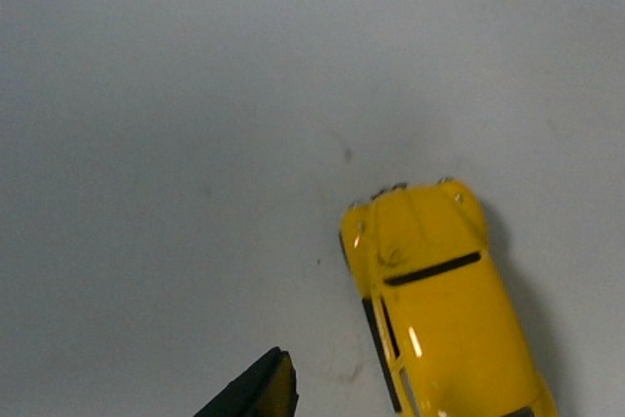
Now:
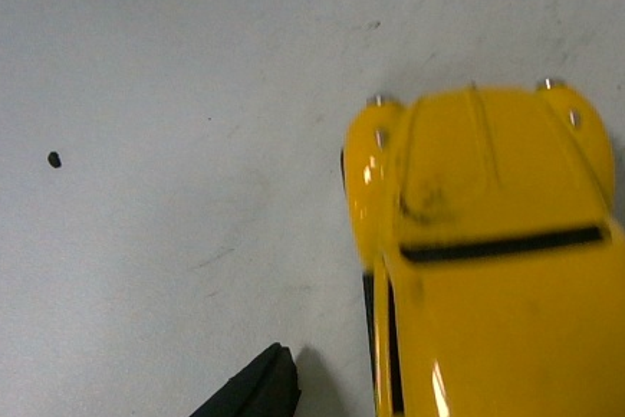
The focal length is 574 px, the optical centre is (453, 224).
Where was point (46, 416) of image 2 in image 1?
out of view
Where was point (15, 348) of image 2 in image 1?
out of view
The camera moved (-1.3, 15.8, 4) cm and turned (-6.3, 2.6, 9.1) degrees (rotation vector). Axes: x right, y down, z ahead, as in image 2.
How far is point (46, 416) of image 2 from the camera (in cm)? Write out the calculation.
Same point in image 1: out of view, so can't triangulate
Depth ≈ 9.8 cm
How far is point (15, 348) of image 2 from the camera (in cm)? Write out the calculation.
Same point in image 1: out of view, so can't triangulate
Depth ≈ 10.1 cm
